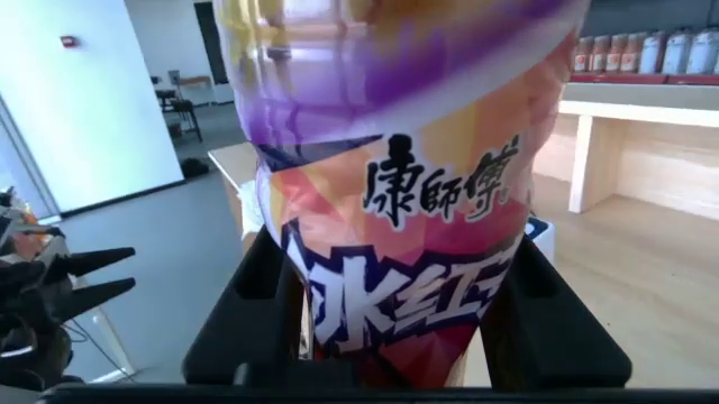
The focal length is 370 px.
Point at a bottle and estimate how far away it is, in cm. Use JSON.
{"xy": [680, 39], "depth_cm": 156.3}
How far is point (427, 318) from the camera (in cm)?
7.7
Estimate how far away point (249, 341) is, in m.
0.073
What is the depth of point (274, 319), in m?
0.077
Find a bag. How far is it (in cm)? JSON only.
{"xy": [398, 91], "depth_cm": 5.2}
